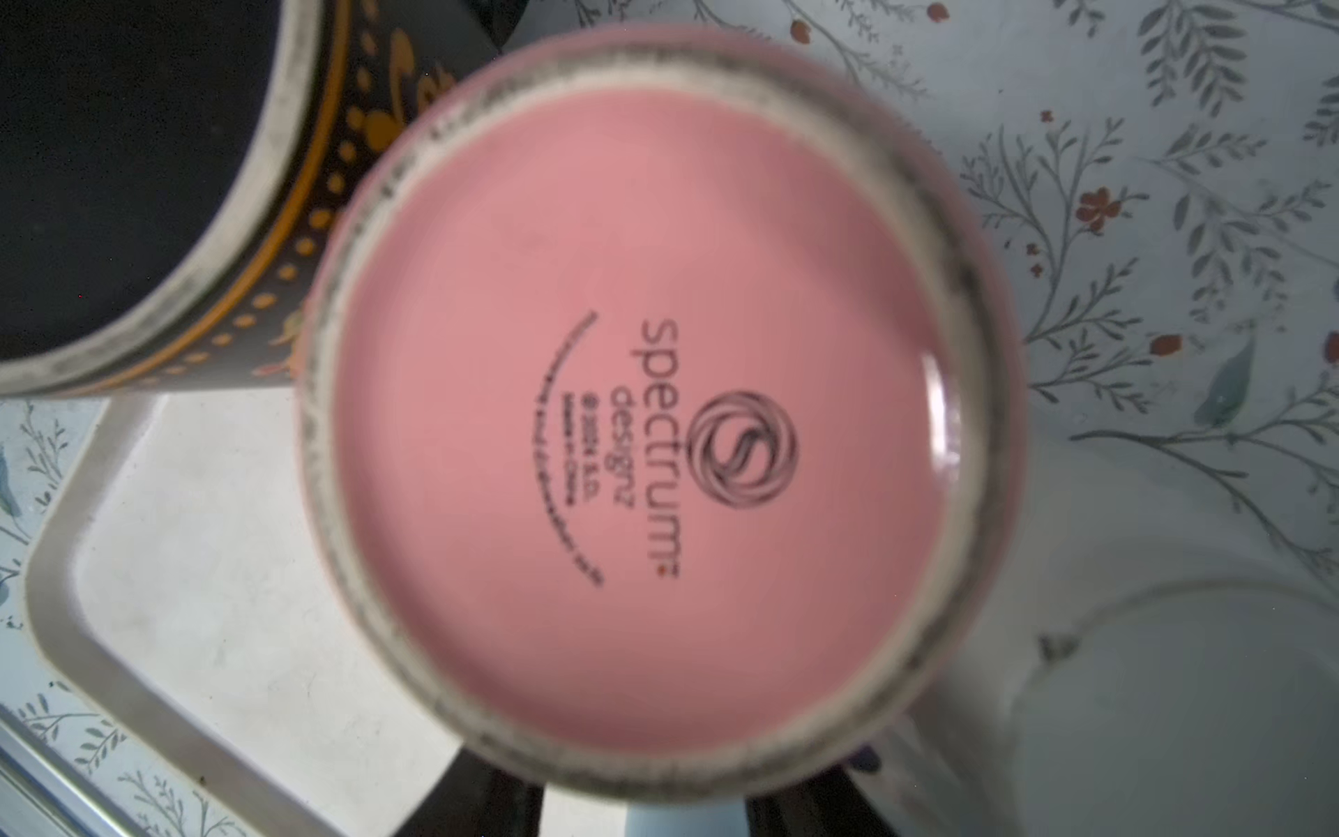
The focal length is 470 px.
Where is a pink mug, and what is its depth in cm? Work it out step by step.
Location: (662, 385)
Endpoints: (300, 421), (1023, 405)
Apparent span = √((1023 - 300)² + (421 - 405)²) = 723 px
True span ≈ 7.7 cm
Depth = focal length × true span / apparent span = 470 × 7.7 / 723 = 5.0 cm
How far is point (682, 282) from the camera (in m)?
0.051
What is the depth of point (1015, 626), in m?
0.063
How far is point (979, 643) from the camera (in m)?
0.064
